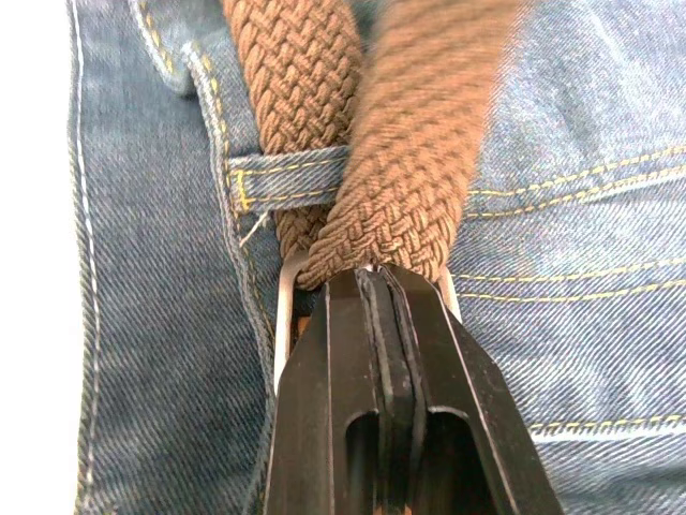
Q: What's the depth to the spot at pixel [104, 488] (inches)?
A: 3.2
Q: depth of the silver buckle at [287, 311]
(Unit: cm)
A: 9.0
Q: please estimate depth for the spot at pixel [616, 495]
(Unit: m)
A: 0.097
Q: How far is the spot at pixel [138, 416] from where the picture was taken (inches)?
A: 3.5
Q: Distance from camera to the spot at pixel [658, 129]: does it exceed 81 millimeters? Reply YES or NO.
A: YES
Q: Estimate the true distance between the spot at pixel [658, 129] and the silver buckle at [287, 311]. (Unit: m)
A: 0.134
